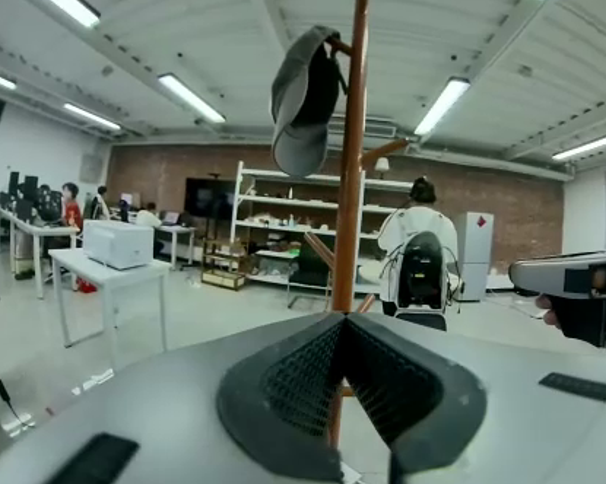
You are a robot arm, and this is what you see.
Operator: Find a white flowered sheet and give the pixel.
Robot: I don't see the white flowered sheet anywhere in the frame.
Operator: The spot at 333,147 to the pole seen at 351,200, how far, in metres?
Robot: I get 3.92 meters.
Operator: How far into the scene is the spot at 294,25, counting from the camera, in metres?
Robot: Depth: 1.39 meters.
